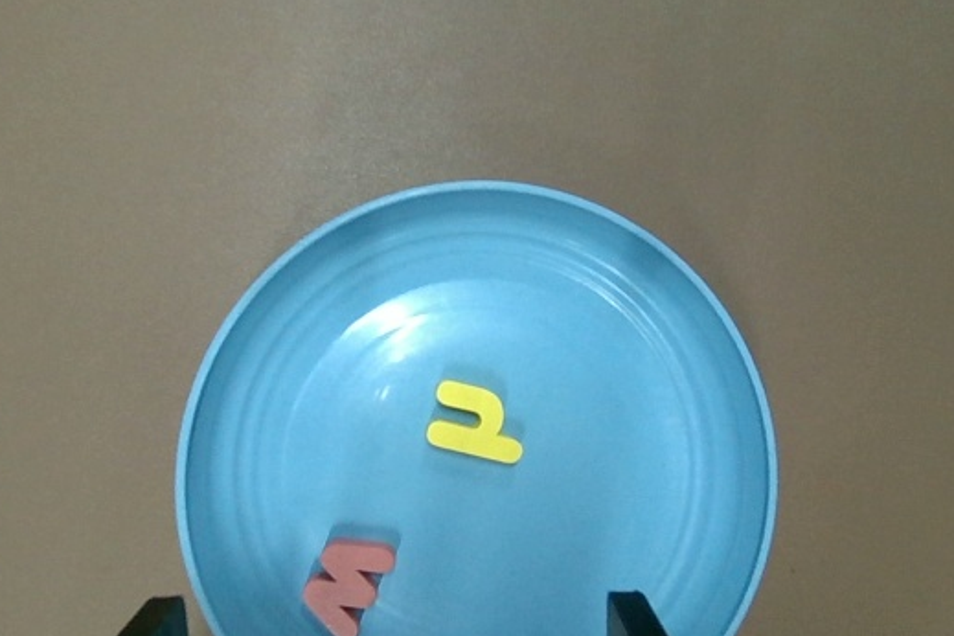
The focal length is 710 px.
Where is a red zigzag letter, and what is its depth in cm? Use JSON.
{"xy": [342, 590], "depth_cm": 24.4}
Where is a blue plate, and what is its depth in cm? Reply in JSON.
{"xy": [526, 295], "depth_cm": 24.9}
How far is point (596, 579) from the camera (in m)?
0.253
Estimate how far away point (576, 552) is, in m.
0.253
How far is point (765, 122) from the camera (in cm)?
26.2
